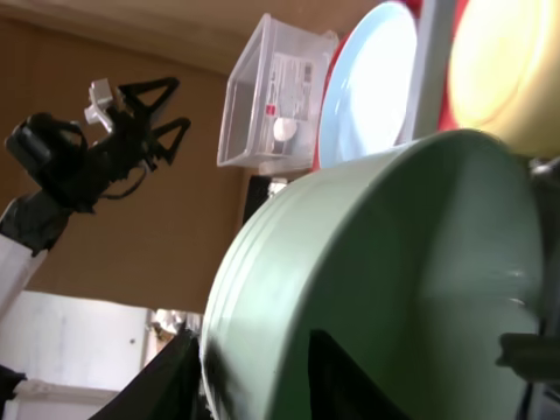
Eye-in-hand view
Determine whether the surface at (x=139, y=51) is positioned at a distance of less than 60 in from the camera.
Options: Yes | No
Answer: Yes
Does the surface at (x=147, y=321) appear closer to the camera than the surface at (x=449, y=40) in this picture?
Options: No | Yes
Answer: No
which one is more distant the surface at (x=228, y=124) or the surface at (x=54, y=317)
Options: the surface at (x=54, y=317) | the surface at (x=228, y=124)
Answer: the surface at (x=54, y=317)
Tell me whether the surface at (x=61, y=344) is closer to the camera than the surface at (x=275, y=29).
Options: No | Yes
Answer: No
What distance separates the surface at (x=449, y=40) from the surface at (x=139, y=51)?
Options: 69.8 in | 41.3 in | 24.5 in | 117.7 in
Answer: 41.3 in
